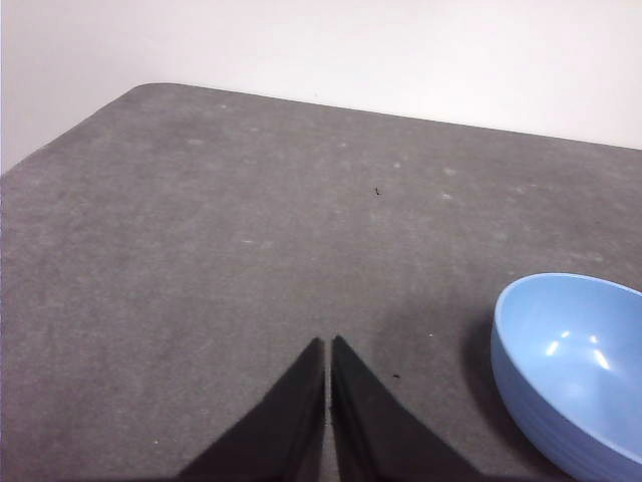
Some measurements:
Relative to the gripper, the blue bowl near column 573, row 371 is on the right.
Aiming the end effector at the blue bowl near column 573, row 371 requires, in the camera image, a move down.
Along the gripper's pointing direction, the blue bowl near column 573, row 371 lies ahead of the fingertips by 5.3 inches.
